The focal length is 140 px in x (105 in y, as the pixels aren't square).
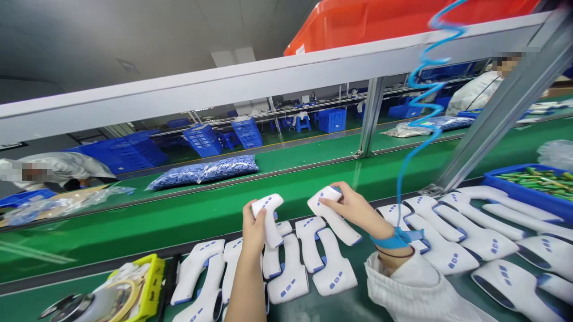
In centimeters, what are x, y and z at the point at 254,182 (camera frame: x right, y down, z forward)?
(-11.9, 11.6, 62.2)

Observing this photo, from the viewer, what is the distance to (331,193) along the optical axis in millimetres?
303

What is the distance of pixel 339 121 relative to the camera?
11.175ft

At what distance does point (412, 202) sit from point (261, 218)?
445 millimetres

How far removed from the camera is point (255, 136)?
3452 mm

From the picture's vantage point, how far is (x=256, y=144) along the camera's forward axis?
139.59 inches

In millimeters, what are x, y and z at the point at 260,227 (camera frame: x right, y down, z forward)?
(-43, 185, 298)

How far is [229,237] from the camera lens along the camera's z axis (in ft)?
1.344

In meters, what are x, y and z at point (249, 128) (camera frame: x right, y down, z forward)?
(-0.699, -1.034, 3.106)

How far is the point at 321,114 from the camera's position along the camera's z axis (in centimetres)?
373.1

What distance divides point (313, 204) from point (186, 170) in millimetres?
802

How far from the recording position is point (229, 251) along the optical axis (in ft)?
1.206

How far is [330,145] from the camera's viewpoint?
3.382 ft

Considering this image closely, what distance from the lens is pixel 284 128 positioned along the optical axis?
15.512 feet
